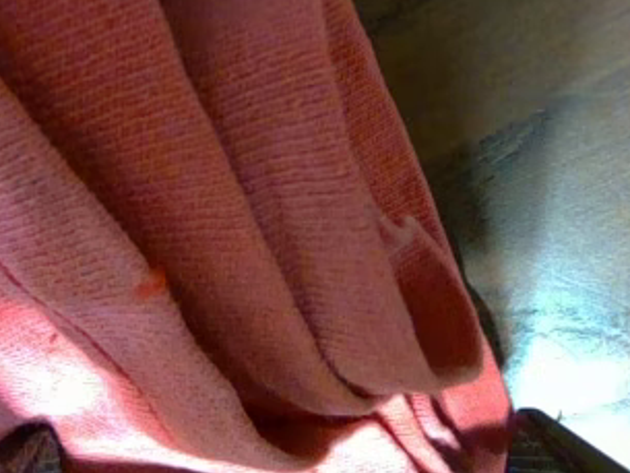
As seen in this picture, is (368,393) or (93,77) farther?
(368,393)

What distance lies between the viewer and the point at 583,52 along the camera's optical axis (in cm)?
6.9

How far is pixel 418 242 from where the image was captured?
7.4 centimetres

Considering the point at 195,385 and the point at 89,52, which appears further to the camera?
the point at 195,385

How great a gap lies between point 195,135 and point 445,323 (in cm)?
3.9

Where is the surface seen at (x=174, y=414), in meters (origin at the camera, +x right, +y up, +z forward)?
(-0.017, -0.022, 0.082)

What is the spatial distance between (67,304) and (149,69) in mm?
26

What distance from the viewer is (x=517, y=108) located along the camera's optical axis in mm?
72

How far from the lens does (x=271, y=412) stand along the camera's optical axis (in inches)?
3.44

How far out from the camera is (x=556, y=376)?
100 mm

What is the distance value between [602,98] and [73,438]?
8.0cm

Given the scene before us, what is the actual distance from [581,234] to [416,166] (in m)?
0.03

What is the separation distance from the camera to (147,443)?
0.305 feet

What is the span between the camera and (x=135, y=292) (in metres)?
0.07

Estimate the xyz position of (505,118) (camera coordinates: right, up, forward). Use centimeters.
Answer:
(2.0, 1.3, 7.3)

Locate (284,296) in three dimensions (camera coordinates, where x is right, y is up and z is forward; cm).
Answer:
(-0.3, -0.6, 7.1)

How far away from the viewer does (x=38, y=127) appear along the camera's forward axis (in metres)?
0.06

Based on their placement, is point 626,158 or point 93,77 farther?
point 626,158

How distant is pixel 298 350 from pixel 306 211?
1.8 cm

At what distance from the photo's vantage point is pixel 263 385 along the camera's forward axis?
0.265ft
